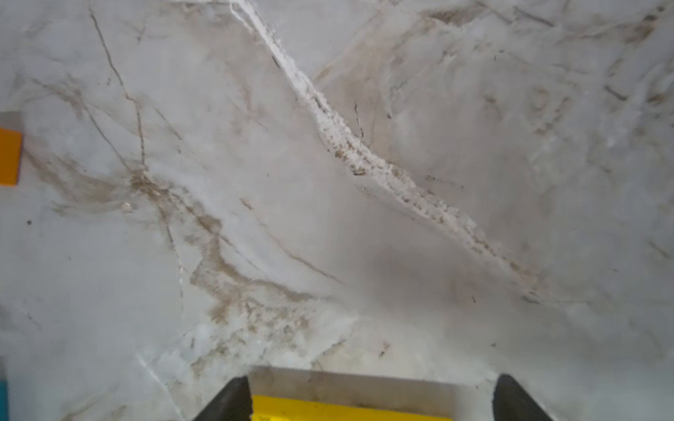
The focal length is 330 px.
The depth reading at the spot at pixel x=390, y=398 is thirteen centimetres.
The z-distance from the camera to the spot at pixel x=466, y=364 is twelve centimetres.
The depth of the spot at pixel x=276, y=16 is sixteen centimetres.
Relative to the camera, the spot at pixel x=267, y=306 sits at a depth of fifteen centimetres.
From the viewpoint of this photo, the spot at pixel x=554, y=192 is eleven centimetres away.
